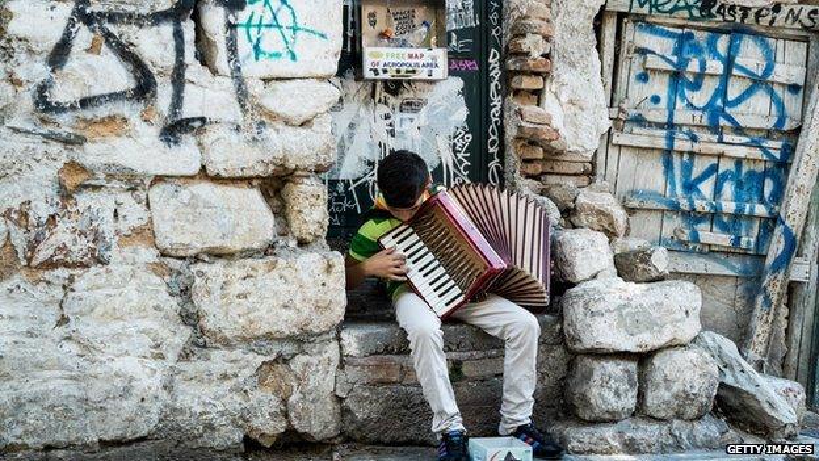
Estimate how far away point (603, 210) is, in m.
5.184
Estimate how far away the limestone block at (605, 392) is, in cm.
457.4
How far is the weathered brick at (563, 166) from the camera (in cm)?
543.4
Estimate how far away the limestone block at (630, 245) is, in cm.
513.7
